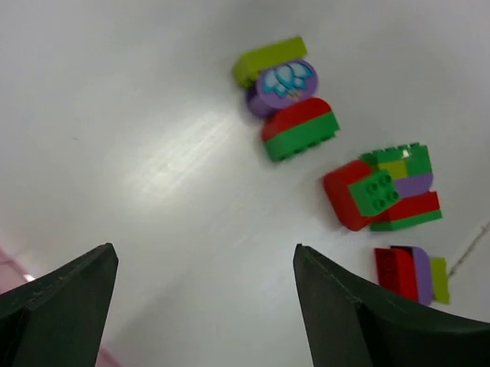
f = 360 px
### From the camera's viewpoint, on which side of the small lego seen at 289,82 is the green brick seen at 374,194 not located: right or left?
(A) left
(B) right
A

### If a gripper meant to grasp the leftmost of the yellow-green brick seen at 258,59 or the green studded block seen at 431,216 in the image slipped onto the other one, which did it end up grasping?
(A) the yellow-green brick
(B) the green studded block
B

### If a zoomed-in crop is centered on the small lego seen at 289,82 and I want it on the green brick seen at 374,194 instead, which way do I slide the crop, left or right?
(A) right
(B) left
A

